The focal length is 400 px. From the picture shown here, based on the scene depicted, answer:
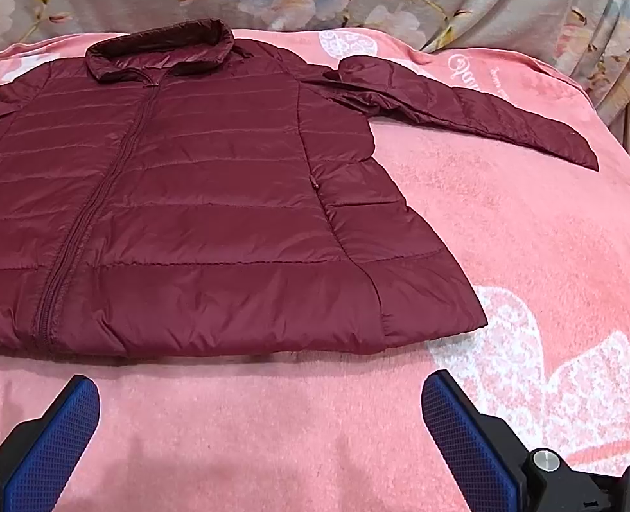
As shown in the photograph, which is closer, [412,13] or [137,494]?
[137,494]

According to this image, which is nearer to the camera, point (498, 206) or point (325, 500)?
point (325, 500)

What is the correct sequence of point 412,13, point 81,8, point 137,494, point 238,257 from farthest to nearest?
point 412,13 > point 81,8 > point 238,257 > point 137,494

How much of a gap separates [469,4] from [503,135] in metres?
0.353

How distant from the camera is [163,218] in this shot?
25.6 centimetres

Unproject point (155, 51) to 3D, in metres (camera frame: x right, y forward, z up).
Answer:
(-0.241, 0.534, 0.328)

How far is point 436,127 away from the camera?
0.479m

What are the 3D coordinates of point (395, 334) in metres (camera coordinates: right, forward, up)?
(0.046, 0.220, -0.044)

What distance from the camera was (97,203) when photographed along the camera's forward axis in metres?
0.266

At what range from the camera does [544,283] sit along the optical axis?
0.969 feet

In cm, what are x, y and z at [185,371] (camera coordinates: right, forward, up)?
(-7.1, 20.7, -6.5)

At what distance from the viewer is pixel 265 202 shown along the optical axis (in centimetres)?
29.3

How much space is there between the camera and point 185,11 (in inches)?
23.28

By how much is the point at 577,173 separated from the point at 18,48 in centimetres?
97.5

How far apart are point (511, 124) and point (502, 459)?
55.7 centimetres

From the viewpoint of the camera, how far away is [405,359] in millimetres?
233

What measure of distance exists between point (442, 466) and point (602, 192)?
1.545 feet

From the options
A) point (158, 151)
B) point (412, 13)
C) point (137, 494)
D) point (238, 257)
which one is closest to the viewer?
point (137, 494)

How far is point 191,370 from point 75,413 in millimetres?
125

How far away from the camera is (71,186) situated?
0.283 metres

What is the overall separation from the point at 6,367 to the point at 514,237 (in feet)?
1.347

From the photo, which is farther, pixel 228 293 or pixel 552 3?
pixel 552 3

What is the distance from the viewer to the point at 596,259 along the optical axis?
1.090ft
